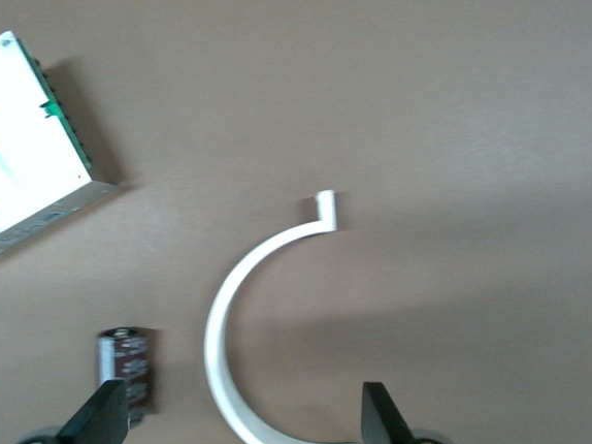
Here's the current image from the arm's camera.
### does the tool need to go right to center on the cylindrical capacitor at pixel [123, 346]
(yes/no)
No

### Along the approach axis only, how far from the fingertips to the cylindrical capacitor at pixel [123, 346]? [cm]
The cylindrical capacitor at pixel [123, 346] is 8.7 centimetres ahead.

